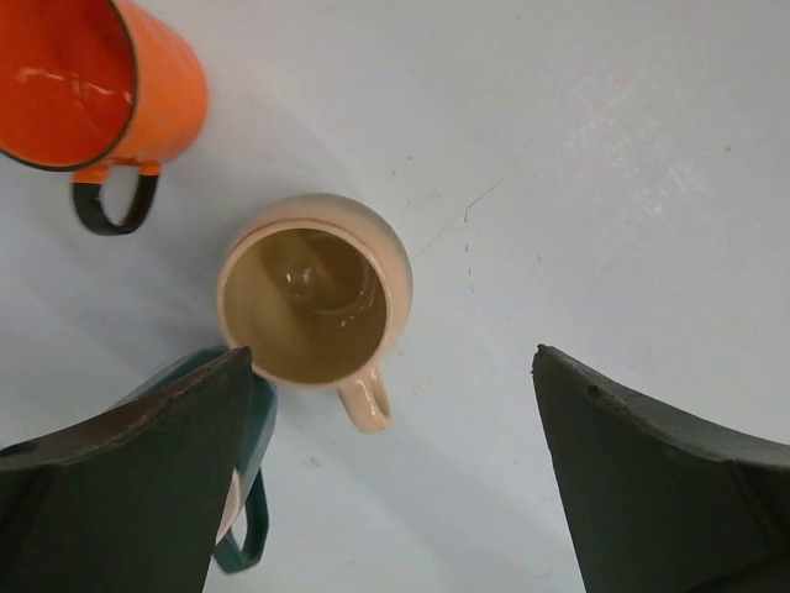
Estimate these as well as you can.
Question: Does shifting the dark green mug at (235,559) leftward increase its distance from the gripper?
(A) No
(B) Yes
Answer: B

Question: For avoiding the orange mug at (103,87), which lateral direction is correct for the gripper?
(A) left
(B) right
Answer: B

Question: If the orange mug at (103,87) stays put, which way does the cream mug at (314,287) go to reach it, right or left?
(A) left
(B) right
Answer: A

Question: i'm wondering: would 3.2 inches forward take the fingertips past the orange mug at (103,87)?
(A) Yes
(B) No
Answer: B

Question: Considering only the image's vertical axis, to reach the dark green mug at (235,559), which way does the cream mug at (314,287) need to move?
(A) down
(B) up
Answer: A

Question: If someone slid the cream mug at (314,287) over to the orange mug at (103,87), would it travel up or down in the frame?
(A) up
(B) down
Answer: A

